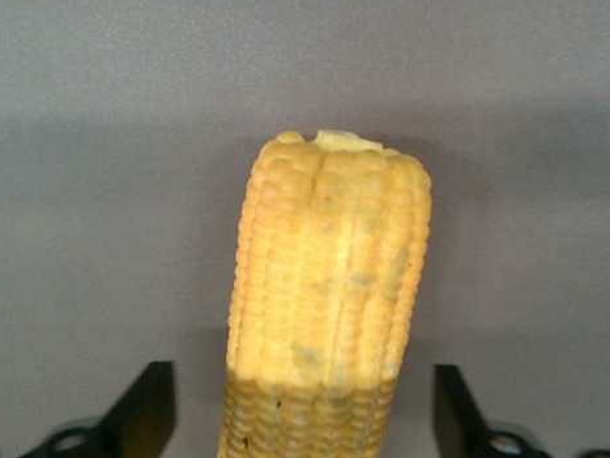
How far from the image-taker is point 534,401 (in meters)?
0.172

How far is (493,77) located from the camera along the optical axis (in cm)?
14.7

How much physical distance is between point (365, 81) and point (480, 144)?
4.1cm

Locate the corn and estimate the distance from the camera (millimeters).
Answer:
(327,300), 125 millimeters

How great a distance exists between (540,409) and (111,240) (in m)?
0.159

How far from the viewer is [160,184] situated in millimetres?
171

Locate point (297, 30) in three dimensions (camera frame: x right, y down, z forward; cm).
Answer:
(-0.2, -6.1, 15.1)

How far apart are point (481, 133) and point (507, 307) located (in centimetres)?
5.9

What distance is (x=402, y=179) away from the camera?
0.408ft

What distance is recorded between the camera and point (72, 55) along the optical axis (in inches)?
6.44

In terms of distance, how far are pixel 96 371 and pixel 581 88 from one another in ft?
0.629

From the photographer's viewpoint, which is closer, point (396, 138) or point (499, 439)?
point (499, 439)

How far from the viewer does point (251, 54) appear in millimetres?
155

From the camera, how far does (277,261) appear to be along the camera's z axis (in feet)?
0.414

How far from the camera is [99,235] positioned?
17.9 cm

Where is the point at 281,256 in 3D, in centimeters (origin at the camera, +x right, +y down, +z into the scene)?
(-0.6, 0.7, 12.5)

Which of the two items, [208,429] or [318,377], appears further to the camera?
[208,429]
